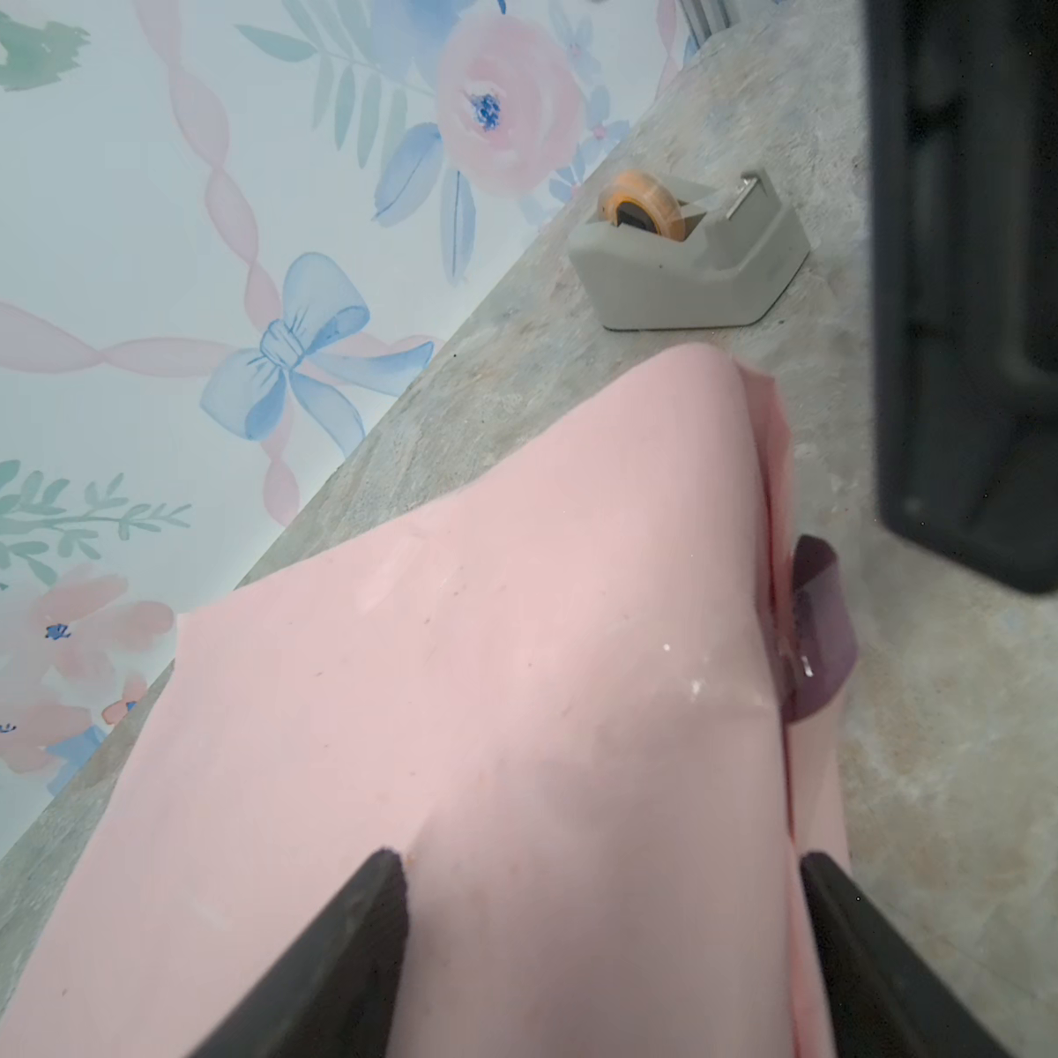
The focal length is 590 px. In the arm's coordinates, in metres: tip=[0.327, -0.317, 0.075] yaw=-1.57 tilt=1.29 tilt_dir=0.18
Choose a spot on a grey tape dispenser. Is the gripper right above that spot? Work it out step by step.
Grey tape dispenser: pixel (689, 261)
Spot straight below the gripper: (601, 885)
Gap right in the picture ≈ 0.030 m
Gap up in the picture ≈ 0.247 m
Picture right, in the arm's axes = (cos(yaw), sin(yaw)) = (cos(-1.57), sin(-1.57)) = (0.001, -1.000)
Picture up, in the arm's axes = (-sin(yaw), cos(yaw)) = (1.000, 0.001)
Move = gap right · picture right + gap up · picture up = 0.030 · (0.001, -1.000) + 0.247 · (1.000, 0.001) = (0.247, -0.030) m
Goal = tip + move = (0.327, -0.317) + (0.247, -0.030) = (0.574, -0.347) m
Distance to move = √(0.247² + (-0.030)²) = 0.249 m
Lined up (within 0.02 m)? 0.249 ≥ 0.02, so no
